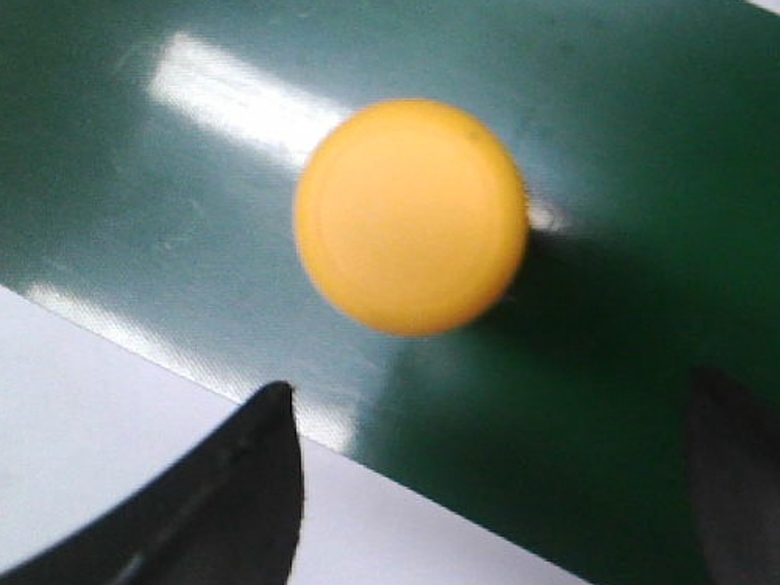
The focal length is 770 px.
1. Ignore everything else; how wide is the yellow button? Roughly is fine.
Approximately 3 cm.
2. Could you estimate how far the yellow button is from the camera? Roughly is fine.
Approximately 11 cm.
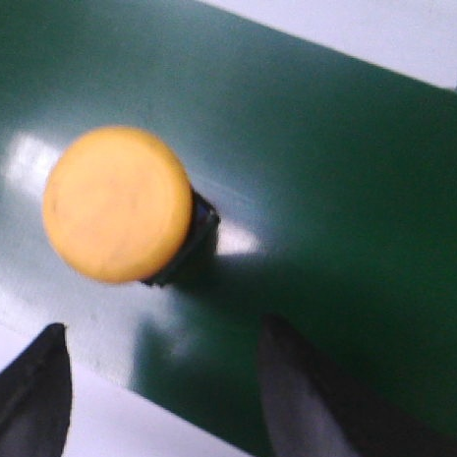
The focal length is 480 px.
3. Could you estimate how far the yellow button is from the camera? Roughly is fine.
Approximately 11 cm.
